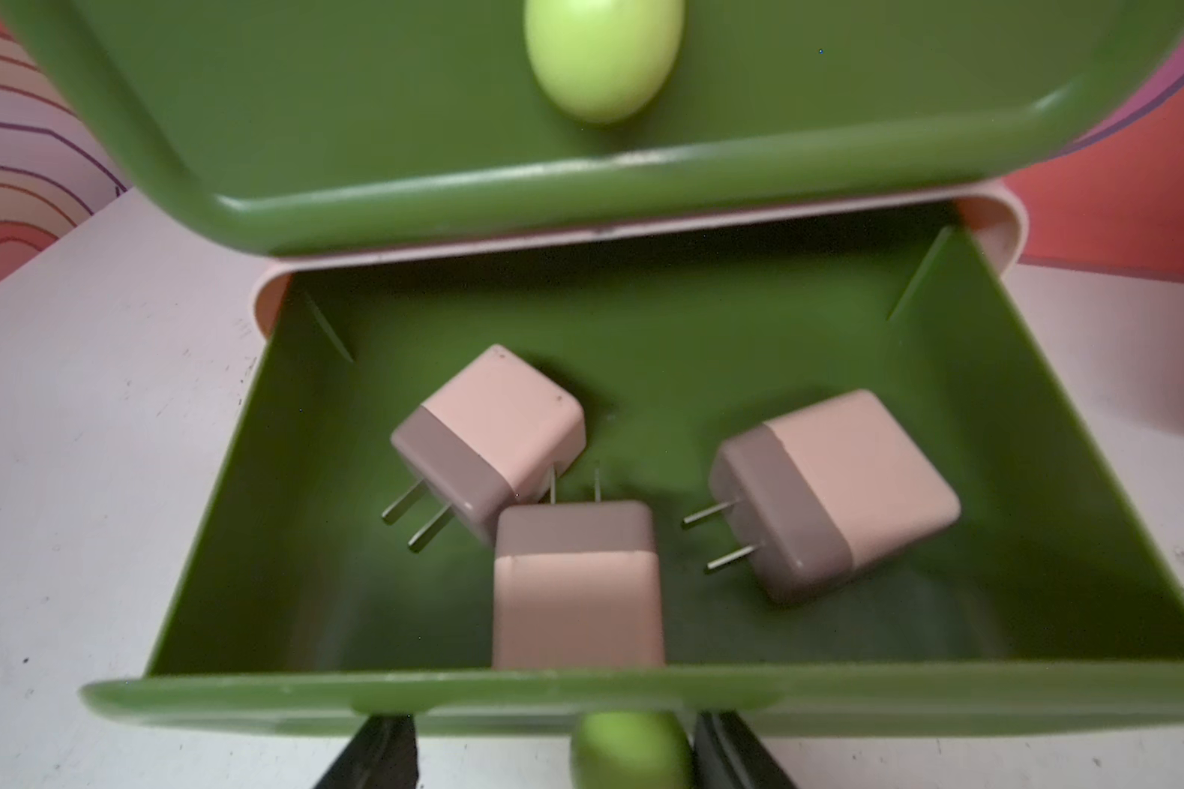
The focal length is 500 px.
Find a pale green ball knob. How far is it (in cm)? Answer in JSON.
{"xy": [599, 45], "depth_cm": 7.5}
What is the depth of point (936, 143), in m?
0.096
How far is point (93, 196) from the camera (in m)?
0.510
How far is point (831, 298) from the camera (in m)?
0.155
